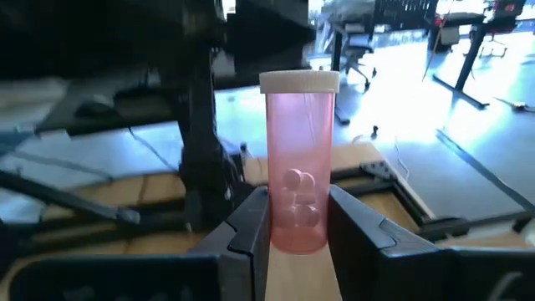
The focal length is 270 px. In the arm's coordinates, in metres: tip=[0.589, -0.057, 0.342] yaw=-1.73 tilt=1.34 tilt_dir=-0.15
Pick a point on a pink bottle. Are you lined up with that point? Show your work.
Pink bottle: at (298, 196)
Going straight down, the gripper lands at: (299, 196)
Error right in the picture ≈ -0.001 m
Error up in the picture ≈ -0.012 m
Picture right, in the arm's axes = (cos(yaw), sin(yaw)) = (cos(-1.73), sin(-1.73)) = (-0.159, -0.987)
Picture up, in the arm's axes = (-sin(yaw), cos(yaw)) = (0.987, -0.159)
Move = error right * picture right + error up * picture up = -0.001 * (-0.159, -0.987) + (-0.012) * (0.987, -0.159) = (-0.012, 0.003) m
New position = tip + move = (0.589, -0.057) + (-0.012, 0.003) = (0.577, -0.054) m
Distance to move = sqrt((-0.012)^2 + 0.003^2) = 0.012 m
Lined up (within 0.02 m)? 0.012 < 0.02, so yes
